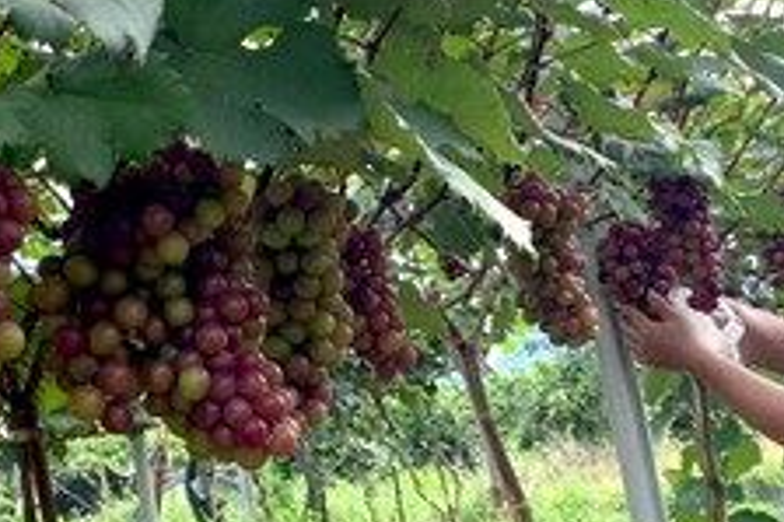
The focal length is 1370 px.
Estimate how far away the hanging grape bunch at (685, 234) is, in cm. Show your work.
Edge pixels: (669, 174), (714, 310)
Physical span ≈ 27.0 cm
Apparent span = √((714 - 669)² + (310 - 174)²) = 143 px
Distance from the camera = focal length · physical span / apparent span = 1370 · 27.0 / 143 = 258.7 cm
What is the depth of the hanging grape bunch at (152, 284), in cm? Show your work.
Edge pixels: (190, 145), (192, 452)
Physical span ≈ 26.1 cm
Apparent span = √((192 - 190)² + (452 - 145)²) = 307 px
Distance from the camera = focal length · physical span / apparent span = 1370 · 26.1 / 307 = 116.5 cm
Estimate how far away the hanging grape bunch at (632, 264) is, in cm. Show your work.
Edge pixels: (636, 221), (636, 308)
Physical span ≈ 16.4 cm
Apparent span = 308 - 221 = 87 px
Distance from the camera = focal length · physical span / apparent span = 1370 · 16.4 / 87 = 258.3 cm
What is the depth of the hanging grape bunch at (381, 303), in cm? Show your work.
Edge pixels: (350, 228), (395, 378)
Physical span ≈ 19.0 cm
Apparent span = √((395 - 350)² + (378 - 228)²) = 157 px
Distance from the camera = focal length · physical span / apparent span = 1370 · 19.0 / 157 = 165.8 cm
